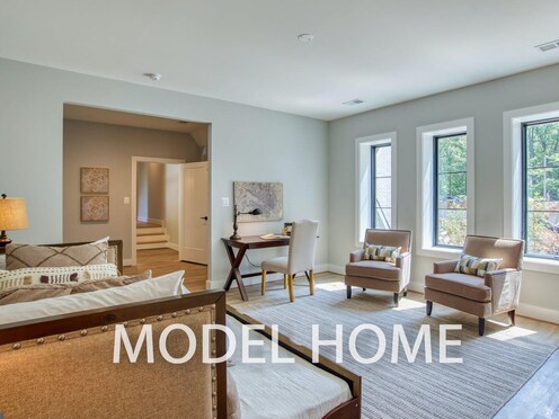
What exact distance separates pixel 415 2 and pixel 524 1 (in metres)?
0.74

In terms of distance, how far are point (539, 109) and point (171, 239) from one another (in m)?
7.49

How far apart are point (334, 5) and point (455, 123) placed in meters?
2.58

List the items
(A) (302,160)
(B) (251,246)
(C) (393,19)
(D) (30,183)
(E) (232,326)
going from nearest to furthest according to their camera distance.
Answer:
1. (E) (232,326)
2. (C) (393,19)
3. (D) (30,183)
4. (B) (251,246)
5. (A) (302,160)

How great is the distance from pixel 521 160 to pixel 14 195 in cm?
532

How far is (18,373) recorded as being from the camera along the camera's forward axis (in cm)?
85

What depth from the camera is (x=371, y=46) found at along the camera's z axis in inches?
119

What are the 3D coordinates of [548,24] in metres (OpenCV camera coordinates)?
(2.07, -1.43, 2.58)

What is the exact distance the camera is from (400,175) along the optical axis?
4842mm

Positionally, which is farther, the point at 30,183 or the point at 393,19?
the point at 30,183

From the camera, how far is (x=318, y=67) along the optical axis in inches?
138

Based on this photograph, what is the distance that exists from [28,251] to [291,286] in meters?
2.68

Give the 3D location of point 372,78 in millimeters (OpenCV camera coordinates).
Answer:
(1047, -1479, 3828)

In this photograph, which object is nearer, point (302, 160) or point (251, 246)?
point (251, 246)

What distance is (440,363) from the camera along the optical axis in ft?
8.81

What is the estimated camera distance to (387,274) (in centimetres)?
402

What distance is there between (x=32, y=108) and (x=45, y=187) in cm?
81

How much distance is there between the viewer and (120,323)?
0.99 metres

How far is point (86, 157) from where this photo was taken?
6153mm

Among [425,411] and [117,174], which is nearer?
[425,411]

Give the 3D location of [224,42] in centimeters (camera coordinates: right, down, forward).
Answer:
(-47, -145, 296)

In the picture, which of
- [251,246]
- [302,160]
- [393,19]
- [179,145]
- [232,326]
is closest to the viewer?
[232,326]

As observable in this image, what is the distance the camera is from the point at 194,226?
671cm
